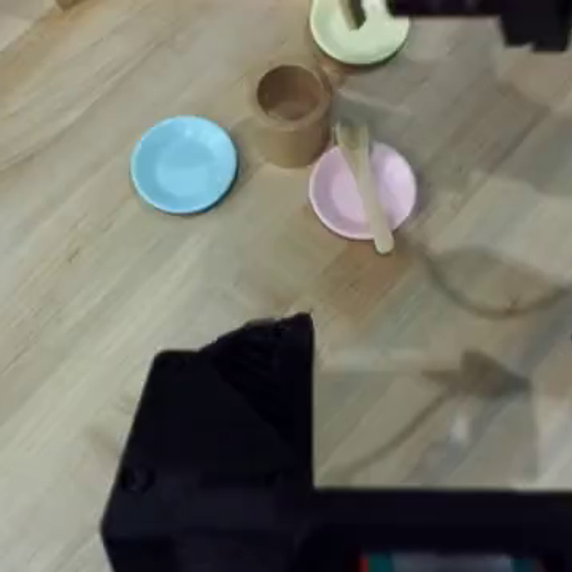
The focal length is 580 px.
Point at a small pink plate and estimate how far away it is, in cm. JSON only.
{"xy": [336, 199], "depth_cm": 43.5}
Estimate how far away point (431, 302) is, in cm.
42.1
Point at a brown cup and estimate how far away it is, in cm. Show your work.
Pixel: (289, 97)
Edges: (290, 61), (290, 166)
Span in the image = 166 - 61 = 105 px
True span ≈ 7.3 cm
Depth = focal length × true span / span in the image = 580 × 7.3 / 105 = 40.3 cm
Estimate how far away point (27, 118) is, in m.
0.458
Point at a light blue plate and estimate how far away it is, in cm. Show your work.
Pixel: (183, 167)
Edges: (131, 165), (235, 165)
Span in the image = 235 - 131 = 104 px
True span ≈ 7.9 cm
Depth = focal length × true span / span in the image = 580 × 7.9 / 104 = 44.1 cm
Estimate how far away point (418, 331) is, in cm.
41.6
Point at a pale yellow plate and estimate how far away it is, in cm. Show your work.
Pixel: (363, 46)
Edges: (312, 32), (407, 32)
Span in the image = 407 - 312 = 95 px
True span ≈ 7.6 cm
Depth = focal length × true span / span in the image = 580 × 7.6 / 95 = 46.4 cm
